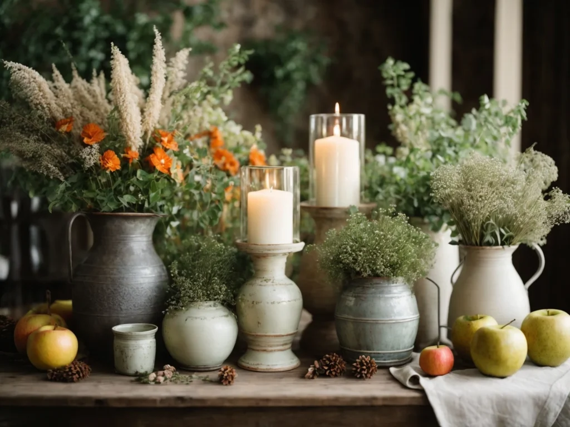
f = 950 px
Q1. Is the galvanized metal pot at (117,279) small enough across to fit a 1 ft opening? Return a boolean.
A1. True

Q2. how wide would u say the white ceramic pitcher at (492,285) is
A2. 0.5 ft.

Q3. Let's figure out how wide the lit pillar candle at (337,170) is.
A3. 0.2 ft.

